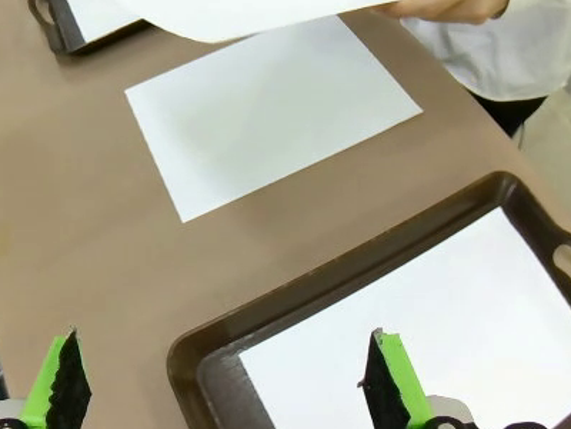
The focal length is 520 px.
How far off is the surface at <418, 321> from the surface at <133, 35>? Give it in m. 0.516 m
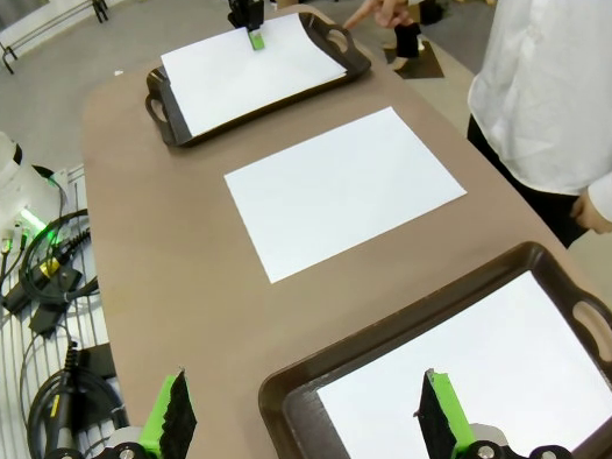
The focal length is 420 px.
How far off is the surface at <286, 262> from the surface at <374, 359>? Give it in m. 0.170 m
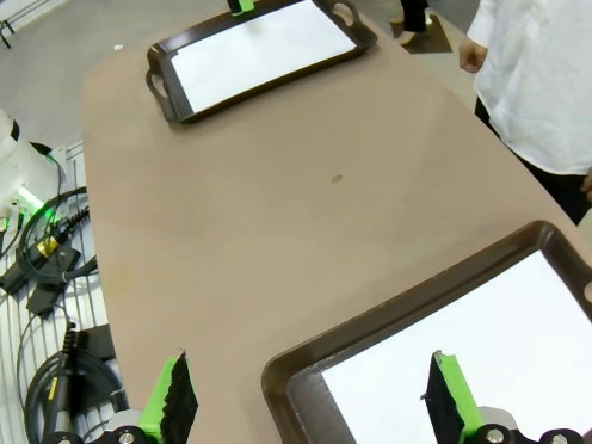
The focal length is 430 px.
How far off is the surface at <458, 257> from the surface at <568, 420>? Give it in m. 0.233 m
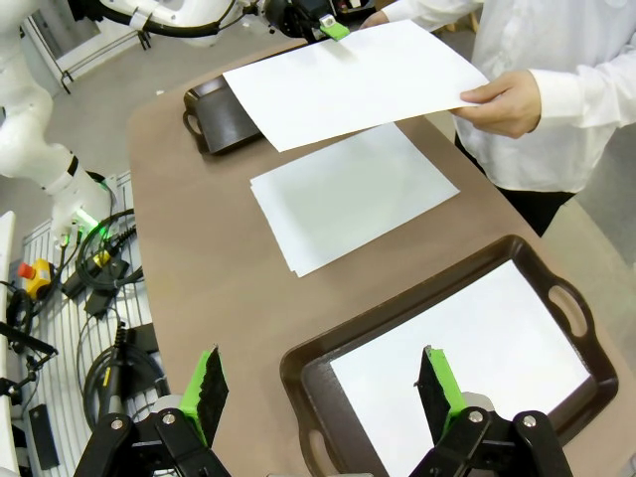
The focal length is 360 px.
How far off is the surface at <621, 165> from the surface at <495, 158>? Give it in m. 1.766 m
